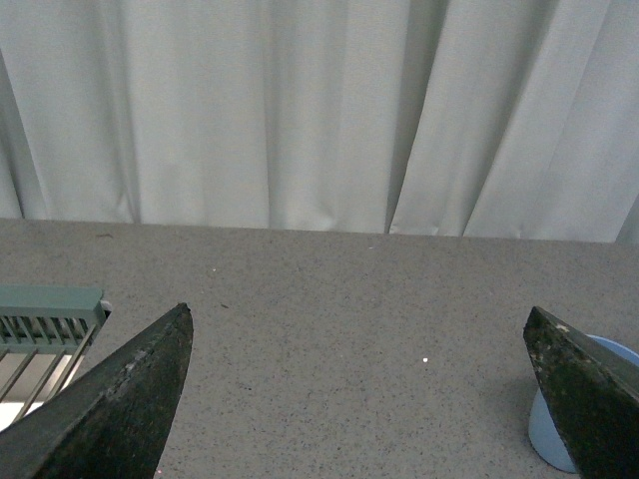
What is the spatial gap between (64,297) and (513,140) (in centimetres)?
63.4

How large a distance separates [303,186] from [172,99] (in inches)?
8.68

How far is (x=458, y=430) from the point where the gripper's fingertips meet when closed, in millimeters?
345

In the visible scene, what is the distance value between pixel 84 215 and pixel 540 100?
2.327 ft

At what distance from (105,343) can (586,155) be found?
709mm

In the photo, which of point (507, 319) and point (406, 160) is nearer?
point (507, 319)

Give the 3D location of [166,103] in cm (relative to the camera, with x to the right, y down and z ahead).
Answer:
(-21.0, -19.5, 54.3)

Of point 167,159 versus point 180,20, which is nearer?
point 180,20

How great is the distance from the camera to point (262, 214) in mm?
638

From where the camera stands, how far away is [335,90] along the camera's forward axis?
53.5 cm

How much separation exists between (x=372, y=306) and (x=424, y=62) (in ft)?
1.09

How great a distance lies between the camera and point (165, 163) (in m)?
0.59

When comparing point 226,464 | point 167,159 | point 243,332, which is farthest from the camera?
point 167,159

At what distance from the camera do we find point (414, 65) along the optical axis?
528 millimetres

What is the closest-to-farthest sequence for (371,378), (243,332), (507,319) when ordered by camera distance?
(371,378) → (243,332) → (507,319)

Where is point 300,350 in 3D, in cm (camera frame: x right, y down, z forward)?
(-2.2, 11.8, 44.9)

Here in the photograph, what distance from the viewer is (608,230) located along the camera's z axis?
2.194 ft

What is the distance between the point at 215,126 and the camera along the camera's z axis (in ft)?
1.84

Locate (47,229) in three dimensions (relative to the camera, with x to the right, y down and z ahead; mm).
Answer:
(-428, -26, 621)

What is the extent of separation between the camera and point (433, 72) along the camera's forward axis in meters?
0.51

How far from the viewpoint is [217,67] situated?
20.35 inches

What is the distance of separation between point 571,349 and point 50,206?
2.415ft

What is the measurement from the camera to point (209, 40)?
0.50 metres

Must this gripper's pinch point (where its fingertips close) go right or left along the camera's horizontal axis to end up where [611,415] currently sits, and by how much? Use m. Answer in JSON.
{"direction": "right", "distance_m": 0.045}

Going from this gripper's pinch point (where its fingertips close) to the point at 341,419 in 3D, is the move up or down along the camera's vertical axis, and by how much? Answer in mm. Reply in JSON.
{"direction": "down", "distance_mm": 147}

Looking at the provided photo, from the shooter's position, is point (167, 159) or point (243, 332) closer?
point (243, 332)

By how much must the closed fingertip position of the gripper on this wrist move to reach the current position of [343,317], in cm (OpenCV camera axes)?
(2.2, 6.9, 39.5)
